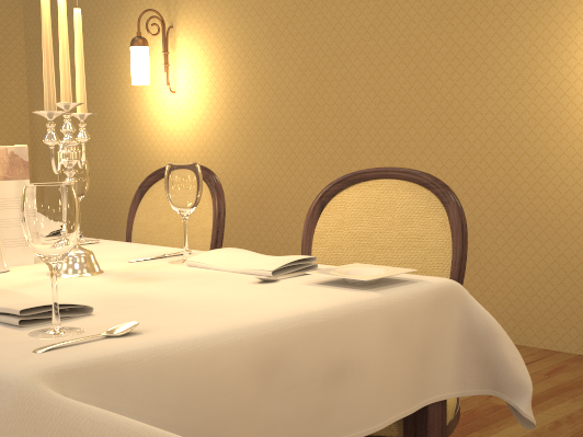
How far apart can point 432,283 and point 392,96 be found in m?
3.22

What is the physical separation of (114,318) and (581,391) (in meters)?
2.68

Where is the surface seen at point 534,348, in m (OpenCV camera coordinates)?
(1.14, 0.61, 4.53)

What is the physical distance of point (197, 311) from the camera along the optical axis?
1.64 meters

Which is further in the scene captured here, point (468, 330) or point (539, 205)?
point (539, 205)

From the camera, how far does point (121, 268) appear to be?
2.15 metres

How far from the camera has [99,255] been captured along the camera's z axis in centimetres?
238

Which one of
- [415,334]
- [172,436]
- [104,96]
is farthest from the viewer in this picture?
[104,96]

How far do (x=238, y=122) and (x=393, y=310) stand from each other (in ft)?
13.6

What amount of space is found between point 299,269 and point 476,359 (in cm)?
42

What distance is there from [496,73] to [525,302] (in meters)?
1.09

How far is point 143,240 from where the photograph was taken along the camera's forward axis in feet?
10.0

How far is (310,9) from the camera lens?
5362mm

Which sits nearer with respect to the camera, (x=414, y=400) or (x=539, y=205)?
(x=414, y=400)

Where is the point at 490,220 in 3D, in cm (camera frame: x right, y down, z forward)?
(96, 1, 468)

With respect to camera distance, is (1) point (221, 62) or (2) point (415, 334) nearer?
(2) point (415, 334)

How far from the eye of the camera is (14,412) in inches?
47.7

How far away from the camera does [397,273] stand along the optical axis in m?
1.87

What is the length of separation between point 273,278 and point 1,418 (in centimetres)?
80

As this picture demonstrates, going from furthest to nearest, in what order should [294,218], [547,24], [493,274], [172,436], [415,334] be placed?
[294,218] → [493,274] → [547,24] → [415,334] → [172,436]

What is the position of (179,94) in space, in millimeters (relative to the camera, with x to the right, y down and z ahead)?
(-710, -782, 6187)

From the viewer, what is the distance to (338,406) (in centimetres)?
168

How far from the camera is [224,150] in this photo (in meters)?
5.94
